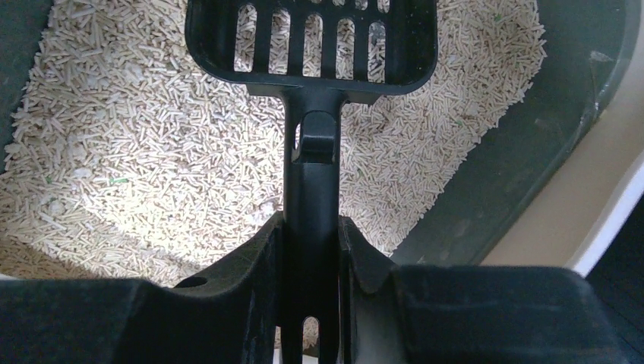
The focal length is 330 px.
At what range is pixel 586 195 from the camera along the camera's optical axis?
0.153 m

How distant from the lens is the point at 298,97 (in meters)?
0.126

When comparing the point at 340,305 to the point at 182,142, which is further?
the point at 182,142

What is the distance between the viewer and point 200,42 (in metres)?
0.133

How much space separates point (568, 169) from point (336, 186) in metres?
0.138

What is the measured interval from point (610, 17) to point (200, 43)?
0.191m

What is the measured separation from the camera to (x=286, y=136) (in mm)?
127

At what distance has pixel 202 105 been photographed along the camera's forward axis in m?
0.167

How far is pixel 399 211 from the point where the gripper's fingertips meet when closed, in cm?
9.7

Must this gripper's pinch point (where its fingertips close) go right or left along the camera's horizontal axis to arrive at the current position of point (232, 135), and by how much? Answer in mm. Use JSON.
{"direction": "left", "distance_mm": 46}

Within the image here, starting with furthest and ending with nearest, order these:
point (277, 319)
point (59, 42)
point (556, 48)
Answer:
point (556, 48)
point (59, 42)
point (277, 319)

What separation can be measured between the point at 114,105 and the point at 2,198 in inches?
3.14

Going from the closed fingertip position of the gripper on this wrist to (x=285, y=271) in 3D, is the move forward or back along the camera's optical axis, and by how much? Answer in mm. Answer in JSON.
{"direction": "back", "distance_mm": 28}

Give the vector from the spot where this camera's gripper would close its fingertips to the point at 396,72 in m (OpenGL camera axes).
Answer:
(0.037, 0.069, -0.004)

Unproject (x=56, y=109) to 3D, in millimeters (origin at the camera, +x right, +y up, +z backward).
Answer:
(-129, 34, -155)

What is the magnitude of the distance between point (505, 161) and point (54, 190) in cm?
25.6

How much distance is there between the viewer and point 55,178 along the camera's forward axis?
16.7 centimetres

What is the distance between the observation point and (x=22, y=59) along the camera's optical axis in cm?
13.7

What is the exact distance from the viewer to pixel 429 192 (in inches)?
9.04

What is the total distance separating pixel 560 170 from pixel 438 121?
0.073m

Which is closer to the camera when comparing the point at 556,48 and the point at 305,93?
the point at 305,93

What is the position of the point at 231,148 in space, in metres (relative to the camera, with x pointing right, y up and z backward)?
(-0.053, 0.018, -0.182)

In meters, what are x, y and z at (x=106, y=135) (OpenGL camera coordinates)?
(-0.111, 0.023, -0.163)

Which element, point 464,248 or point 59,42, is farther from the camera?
point 464,248

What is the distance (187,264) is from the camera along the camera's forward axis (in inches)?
8.16

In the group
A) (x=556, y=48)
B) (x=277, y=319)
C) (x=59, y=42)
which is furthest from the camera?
(x=556, y=48)

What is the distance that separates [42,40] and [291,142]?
0.395 ft
